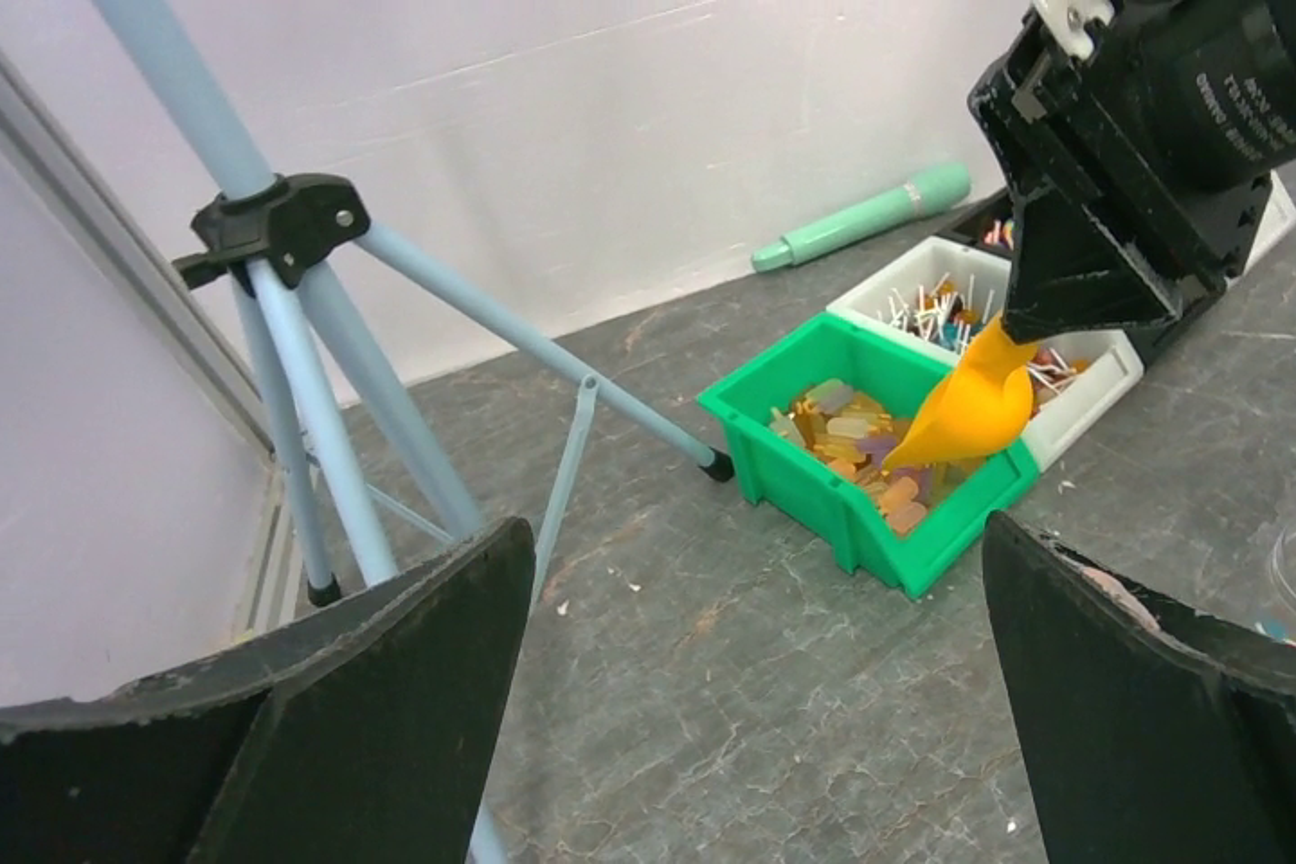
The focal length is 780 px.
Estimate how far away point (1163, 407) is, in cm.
53.4
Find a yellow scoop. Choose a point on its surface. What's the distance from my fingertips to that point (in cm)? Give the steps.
Where the fingertips would meet: pixel (754, 532), depth: about 14.9 cm
Yellow scoop: pixel (978, 409), depth: about 36.0 cm
Ahead = object depth - fingertip depth = 36.0 - 14.9 = 21.1 cm
Right of the fingertips: about 10.1 cm
Down from the fingertips: about -3.0 cm
Total distance = sqrt(ahead^2 + right^2 + down^2) = sqrt(21.1^2 + 10.1^2 + (-3.0)^2) = 23.6 cm
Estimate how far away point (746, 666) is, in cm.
44.2
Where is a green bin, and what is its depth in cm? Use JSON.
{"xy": [828, 350], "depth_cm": 54.9}
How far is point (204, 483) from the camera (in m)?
0.62
